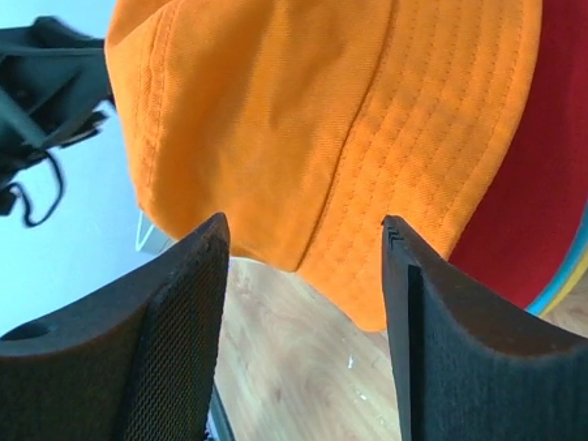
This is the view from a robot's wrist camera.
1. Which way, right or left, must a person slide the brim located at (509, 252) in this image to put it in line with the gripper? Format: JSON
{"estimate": "left"}
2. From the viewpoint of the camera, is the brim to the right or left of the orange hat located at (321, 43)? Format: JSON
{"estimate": "right"}
